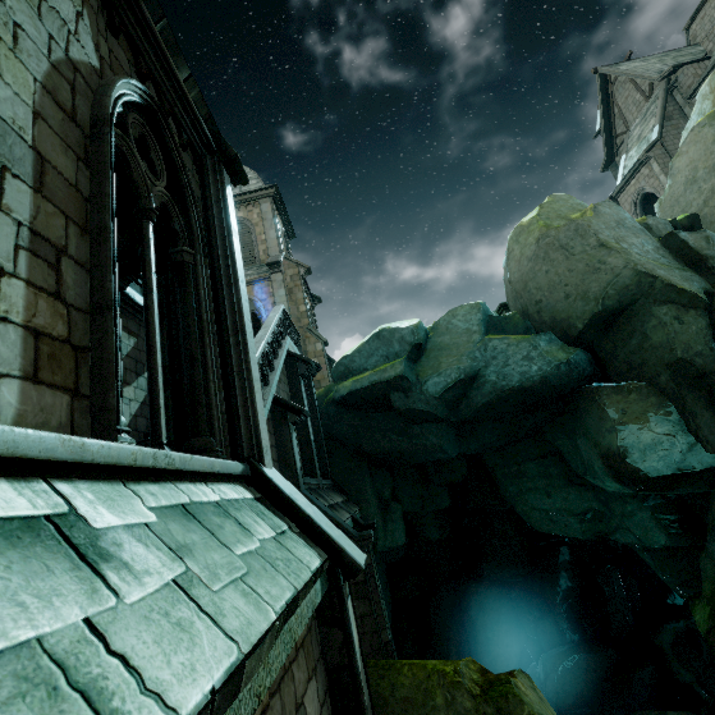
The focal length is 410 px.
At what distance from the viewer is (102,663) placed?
136cm

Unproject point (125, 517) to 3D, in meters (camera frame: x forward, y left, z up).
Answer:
(2.23, 1.28, -0.87)

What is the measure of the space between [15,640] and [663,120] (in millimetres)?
34999

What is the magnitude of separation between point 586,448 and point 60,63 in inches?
605

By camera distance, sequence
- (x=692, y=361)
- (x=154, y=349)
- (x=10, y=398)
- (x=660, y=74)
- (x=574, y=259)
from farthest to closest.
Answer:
(x=660, y=74)
(x=574, y=259)
(x=692, y=361)
(x=154, y=349)
(x=10, y=398)

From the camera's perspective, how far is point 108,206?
3.21 meters

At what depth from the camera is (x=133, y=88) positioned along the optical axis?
4349mm

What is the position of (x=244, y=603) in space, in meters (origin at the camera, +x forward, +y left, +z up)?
(2.38, 0.66, -1.41)

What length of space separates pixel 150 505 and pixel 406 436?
13445 millimetres

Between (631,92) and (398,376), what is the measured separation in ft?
103

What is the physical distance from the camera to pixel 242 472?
4729mm

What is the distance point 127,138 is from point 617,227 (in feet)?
45.0

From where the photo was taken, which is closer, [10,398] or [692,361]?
[10,398]

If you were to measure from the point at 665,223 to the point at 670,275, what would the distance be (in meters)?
4.48

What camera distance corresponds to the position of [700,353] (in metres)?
11.1

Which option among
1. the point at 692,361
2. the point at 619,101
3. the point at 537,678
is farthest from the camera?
the point at 619,101

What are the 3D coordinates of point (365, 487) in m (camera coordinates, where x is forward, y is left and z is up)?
(16.64, -0.27, -5.22)

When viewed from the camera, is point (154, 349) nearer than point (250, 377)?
Yes

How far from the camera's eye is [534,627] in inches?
917

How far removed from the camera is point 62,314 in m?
2.62

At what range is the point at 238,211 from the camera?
2581 centimetres

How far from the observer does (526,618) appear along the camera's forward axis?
23.5 m

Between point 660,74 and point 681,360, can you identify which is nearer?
point 681,360
